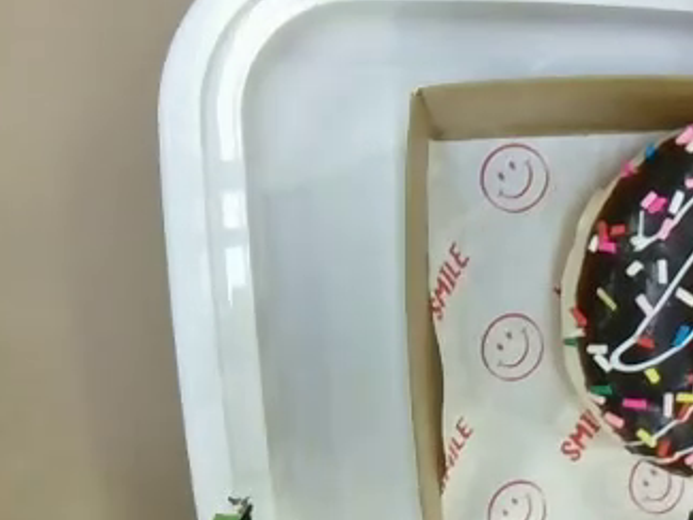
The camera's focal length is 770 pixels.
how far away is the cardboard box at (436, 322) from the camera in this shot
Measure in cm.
18.9

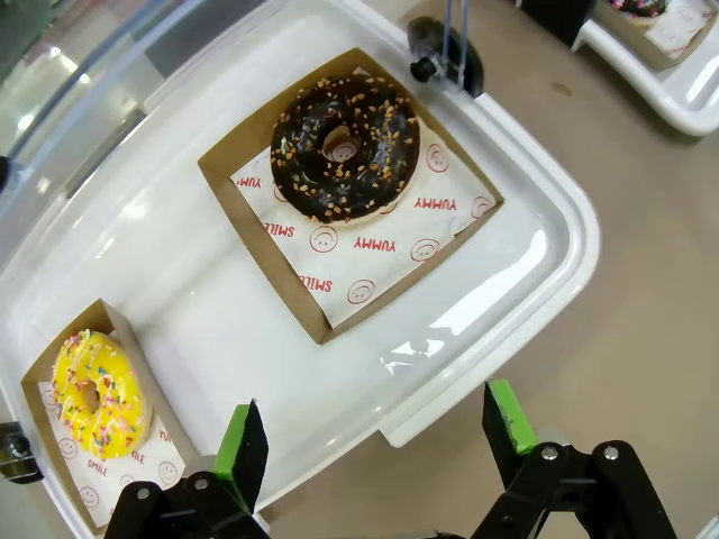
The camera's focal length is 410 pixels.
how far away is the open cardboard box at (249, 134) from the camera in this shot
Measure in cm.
24.7

